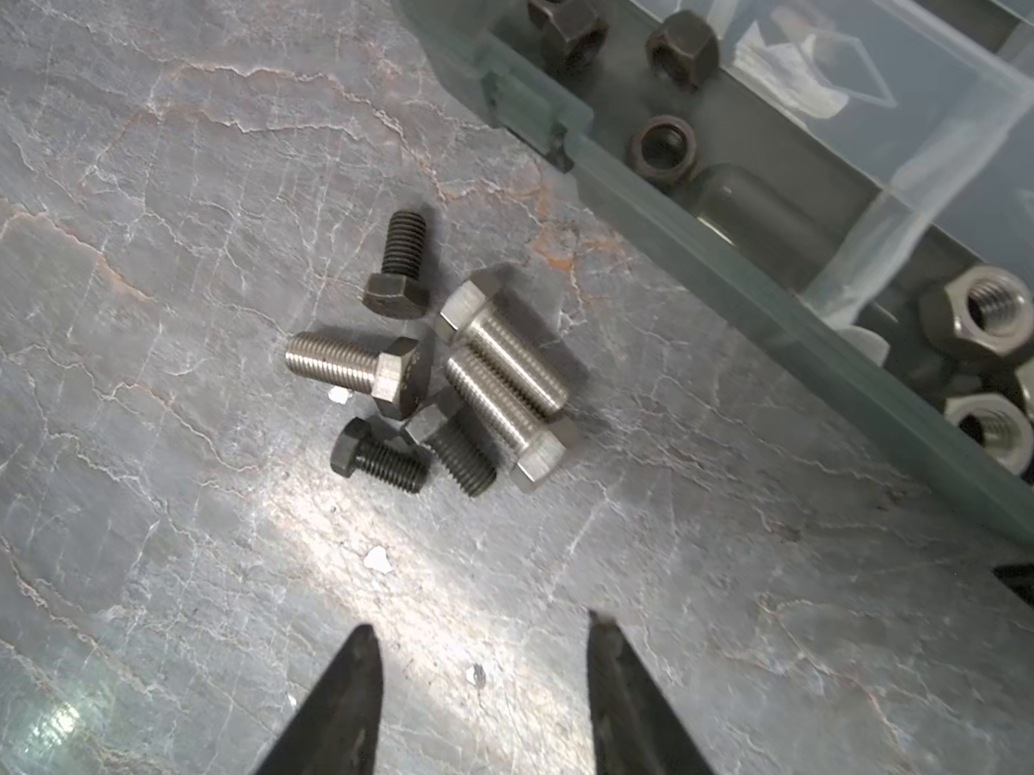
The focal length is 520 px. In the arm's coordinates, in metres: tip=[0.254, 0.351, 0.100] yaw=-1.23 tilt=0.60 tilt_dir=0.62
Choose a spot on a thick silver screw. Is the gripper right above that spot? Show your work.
Thick silver screw: at (541, 443)
Going straight down, the gripper lands at: (522, 551)
Error right in the picture ≈ 0.009 m
Error up in the picture ≈ 0.036 m
Picture right, in the arm's axes = (cos(yaw), sin(yaw)) = (cos(-1.23), sin(-1.23)) = (0.334, -0.942)
Picture up, in the arm's axes = (-sin(yaw), cos(yaw)) = (0.942, 0.334)
Move = error right * picture right + error up * picture up = 0.009 * (0.334, -0.942) + 0.036 * (0.942, 0.334) = (0.037, 0.004) m
Target = tip + move = (0.254, 0.351) + (0.037, 0.004) = (0.291, 0.355) m
Distance to move = sqrt(0.037^2 + 0.004^2) = 0.037 m
Lined up (within 0.02 m)? 0.037 >= 0.02, so no
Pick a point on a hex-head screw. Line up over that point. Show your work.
Hex-head screw: at (394, 297)
Going straight down, the gripper lands at: (522, 551)
Error right in the picture ≈ -0.041 m
Error up in the picture ≈ 0.080 m
Picture right, in the arm's axes = (cos(yaw), sin(yaw)) = (cos(-1.23), sin(-1.23)) = (0.334, -0.942)
Picture up, in the arm's axes = (-sin(yaw), cos(yaw)) = (0.942, 0.334)
Move = error right * picture right + error up * picture up = -0.041 * (0.334, -0.942) + 0.080 * (0.942, 0.334) = (0.062, 0.065) m
Target = tip + move = (0.254, 0.351) + (0.062, 0.065) = (0.316, 0.416) m
Distance to move = sqrt(0.062^2 + 0.065^2) = 0.090 m
Lined up to begin with (within 0.02 m)? 0.090 >= 0.02, so no
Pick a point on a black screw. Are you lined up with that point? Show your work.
Black screw: at (358, 452)
Going straight down, the gripper lands at: (522, 551)
Error right in the picture ≈ -0.056 m
Error up in the picture ≈ 0.031 m
Picture right, in the arm's axes = (cos(yaw), sin(yaw)) = (cos(-1.23), sin(-1.23)) = (0.334, -0.942)
Picture up, in the arm's axes = (-sin(yaw), cos(yaw)) = (0.942, 0.334)
Move = error right * picture right + error up * picture up = -0.056 * (0.334, -0.942) + 0.031 * (0.942, 0.334) = (0.010, 0.063) m
Target = tip + move = (0.254, 0.351) + (0.010, 0.063) = (0.264, 0.414) m
Distance to move = sqrt(0.010^2 + 0.063^2) = 0.064 m
Lined up (within 0.02 m)? 0.064 >= 0.02, so no
